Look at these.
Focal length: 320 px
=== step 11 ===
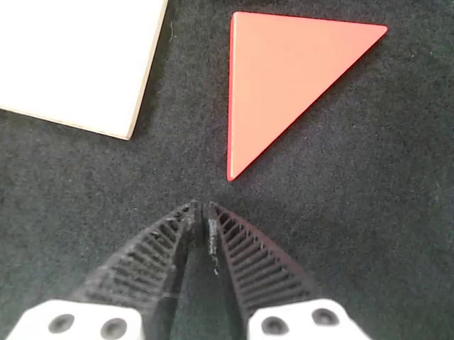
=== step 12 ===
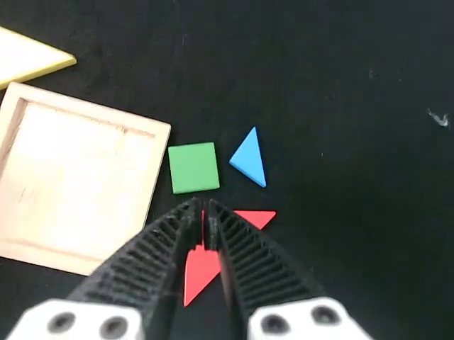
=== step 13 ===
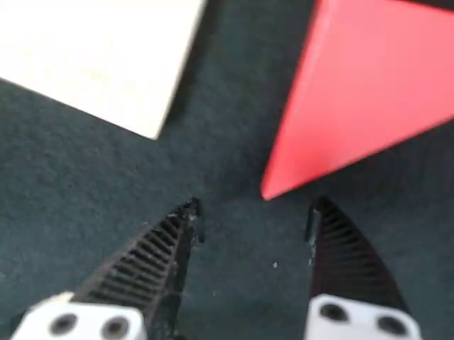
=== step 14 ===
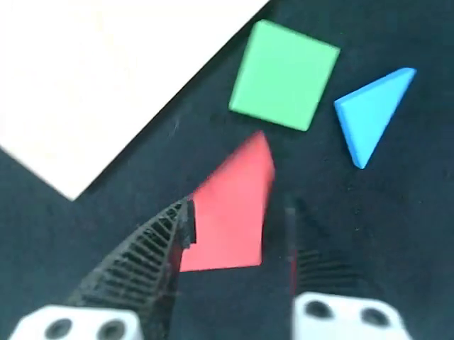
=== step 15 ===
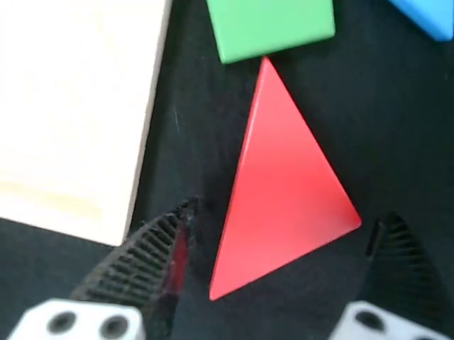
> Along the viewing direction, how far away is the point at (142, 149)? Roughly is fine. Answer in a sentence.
The distance between the lens and the point at (142, 149) is 118 mm.
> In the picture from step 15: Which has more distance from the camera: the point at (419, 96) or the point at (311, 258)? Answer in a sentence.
In terms of distance to the camera, between the point at (311, 258) and the point at (419, 96) the larger belongs to the point at (311, 258).
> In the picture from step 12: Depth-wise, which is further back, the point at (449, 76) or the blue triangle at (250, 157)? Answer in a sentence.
Of the point at (449, 76) and the blue triangle at (250, 157), the camera is farther from the point at (449, 76).
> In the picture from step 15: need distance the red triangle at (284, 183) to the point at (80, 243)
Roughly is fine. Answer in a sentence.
Between the red triangle at (284, 183) and the point at (80, 243), the distance is 88 mm.
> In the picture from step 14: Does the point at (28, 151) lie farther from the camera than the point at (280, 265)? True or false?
False.
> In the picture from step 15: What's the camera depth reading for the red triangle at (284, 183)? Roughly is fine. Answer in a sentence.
Relative to the camera, the red triangle at (284, 183) sits at a depth of 115 mm.
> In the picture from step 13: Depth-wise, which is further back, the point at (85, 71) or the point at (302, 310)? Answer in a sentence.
Between the point at (85, 71) and the point at (302, 310), the greater distance from the camera belongs to the point at (302, 310).
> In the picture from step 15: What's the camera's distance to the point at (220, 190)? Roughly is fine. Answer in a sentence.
From where the picture was taken, the point at (220, 190) is about 125 mm away.
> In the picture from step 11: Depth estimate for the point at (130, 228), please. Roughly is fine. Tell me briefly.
The point at (130, 228) sits 128 mm from the camera.
